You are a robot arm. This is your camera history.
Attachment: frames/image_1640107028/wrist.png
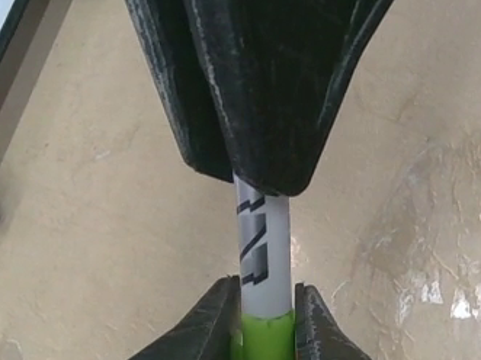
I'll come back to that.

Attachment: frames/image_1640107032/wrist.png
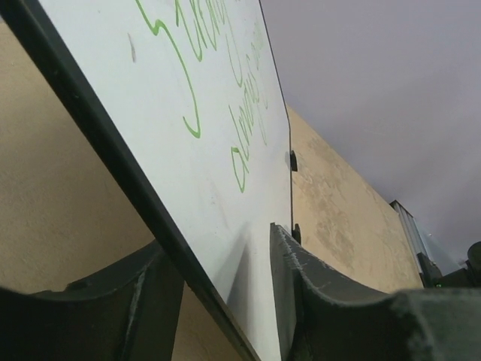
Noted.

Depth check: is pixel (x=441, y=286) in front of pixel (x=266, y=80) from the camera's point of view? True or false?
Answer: False.
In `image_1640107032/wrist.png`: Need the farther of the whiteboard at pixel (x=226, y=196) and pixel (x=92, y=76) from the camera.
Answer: The whiteboard at pixel (x=226, y=196).
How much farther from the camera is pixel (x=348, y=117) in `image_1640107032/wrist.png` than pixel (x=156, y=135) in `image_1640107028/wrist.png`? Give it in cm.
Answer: 41.7 centimetres.
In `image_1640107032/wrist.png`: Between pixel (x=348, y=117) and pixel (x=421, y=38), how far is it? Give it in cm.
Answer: About 21.7 centimetres.
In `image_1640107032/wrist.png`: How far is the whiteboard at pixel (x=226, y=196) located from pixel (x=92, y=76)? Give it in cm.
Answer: About 8.0 centimetres.
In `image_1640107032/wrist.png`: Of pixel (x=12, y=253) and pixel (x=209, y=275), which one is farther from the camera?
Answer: Pixel (x=12, y=253).
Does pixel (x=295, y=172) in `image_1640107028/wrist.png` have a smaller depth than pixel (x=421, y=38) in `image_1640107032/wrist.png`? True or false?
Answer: True.
